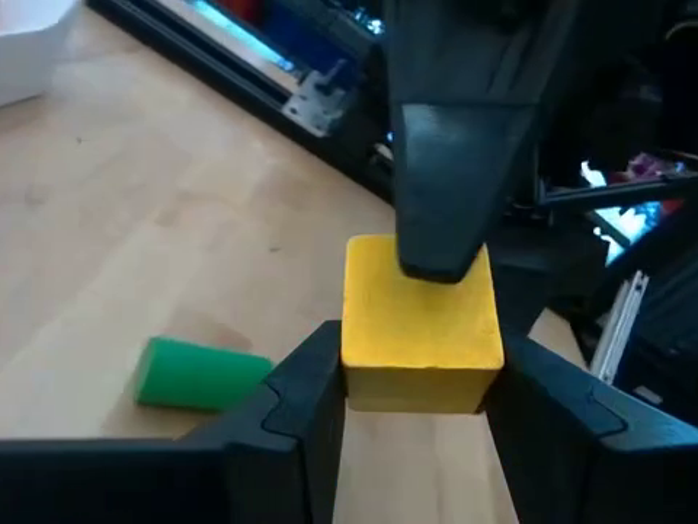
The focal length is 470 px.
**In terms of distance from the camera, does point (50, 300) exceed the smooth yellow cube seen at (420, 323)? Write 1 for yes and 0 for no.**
1

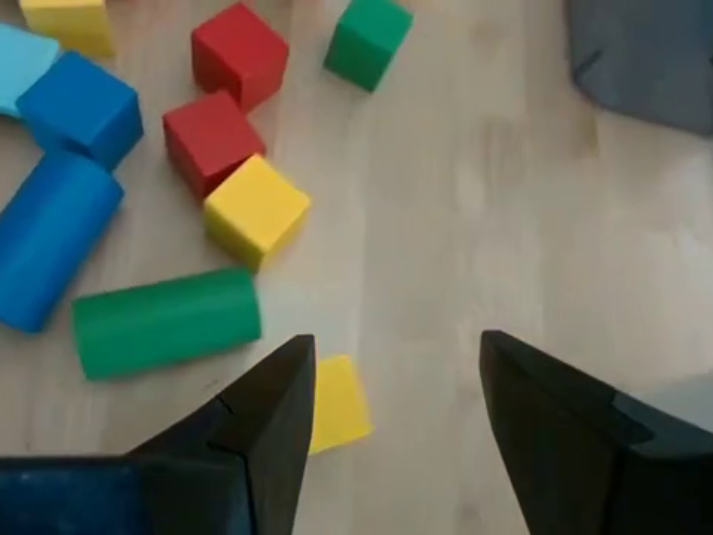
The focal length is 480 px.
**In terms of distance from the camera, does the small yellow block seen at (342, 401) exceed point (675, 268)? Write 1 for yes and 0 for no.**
0

